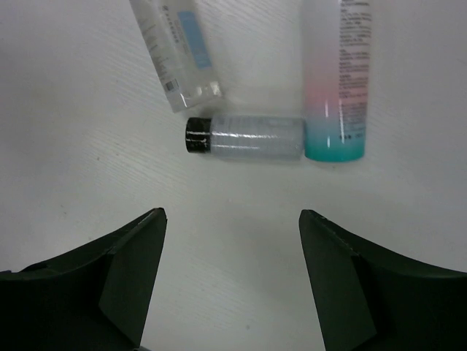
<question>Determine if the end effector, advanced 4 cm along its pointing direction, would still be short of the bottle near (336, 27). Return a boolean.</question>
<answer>True</answer>
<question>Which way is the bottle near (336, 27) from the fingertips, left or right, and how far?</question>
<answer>6.5 cm right.</answer>
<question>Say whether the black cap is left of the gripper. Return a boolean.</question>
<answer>True</answer>
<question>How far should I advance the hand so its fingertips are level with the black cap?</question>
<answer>8.6 cm.</answer>
